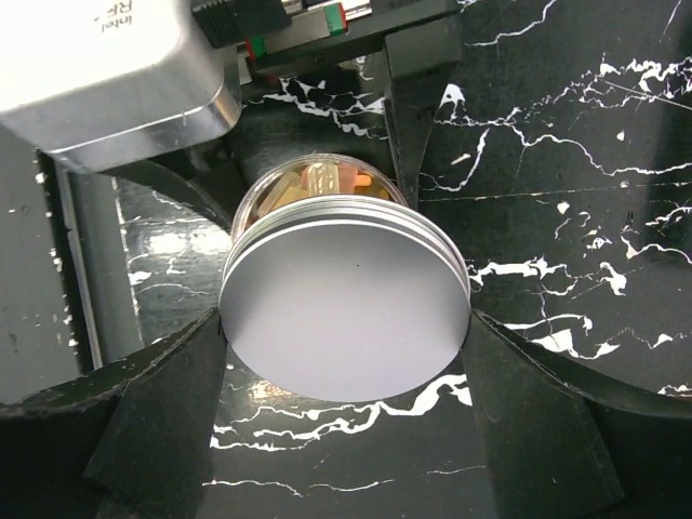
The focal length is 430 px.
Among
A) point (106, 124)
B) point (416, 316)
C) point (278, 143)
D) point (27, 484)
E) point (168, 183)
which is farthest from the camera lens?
point (278, 143)

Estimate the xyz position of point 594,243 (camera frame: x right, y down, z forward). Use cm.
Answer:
(14.1, -1.2, 24.3)

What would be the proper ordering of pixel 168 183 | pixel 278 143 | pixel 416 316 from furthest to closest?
pixel 278 143 → pixel 168 183 → pixel 416 316

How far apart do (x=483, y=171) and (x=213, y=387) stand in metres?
0.183

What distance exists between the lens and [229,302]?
134mm

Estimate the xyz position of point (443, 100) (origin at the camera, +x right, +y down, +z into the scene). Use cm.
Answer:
(5.2, -9.0, 23.2)

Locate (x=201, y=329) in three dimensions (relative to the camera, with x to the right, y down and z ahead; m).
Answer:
(-0.043, 0.019, 0.123)

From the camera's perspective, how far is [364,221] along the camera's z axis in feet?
0.382

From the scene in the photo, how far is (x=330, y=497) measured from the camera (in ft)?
0.902

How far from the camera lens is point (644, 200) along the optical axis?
239 mm

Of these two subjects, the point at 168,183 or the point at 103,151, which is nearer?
the point at 103,151

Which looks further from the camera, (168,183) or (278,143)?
(278,143)

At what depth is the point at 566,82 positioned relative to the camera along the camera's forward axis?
0.229 m

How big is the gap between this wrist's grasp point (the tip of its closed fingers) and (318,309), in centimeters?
1.8

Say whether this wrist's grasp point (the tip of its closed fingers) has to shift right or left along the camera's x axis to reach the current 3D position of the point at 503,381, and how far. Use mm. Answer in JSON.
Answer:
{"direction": "right", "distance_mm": 41}

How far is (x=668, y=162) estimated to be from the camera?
0.770ft

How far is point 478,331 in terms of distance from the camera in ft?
0.427

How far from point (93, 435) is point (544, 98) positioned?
0.820 ft

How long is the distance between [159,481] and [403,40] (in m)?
0.128

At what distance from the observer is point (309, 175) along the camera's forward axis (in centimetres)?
18.9

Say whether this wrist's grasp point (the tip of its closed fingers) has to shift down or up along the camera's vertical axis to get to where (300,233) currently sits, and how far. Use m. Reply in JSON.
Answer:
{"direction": "up", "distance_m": 0.028}

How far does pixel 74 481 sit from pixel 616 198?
270mm

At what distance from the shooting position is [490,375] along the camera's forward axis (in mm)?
119

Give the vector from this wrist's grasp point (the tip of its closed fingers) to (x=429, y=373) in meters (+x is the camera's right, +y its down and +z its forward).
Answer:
(0.030, 0.020, 0.002)

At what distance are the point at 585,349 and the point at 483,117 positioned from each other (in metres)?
0.151
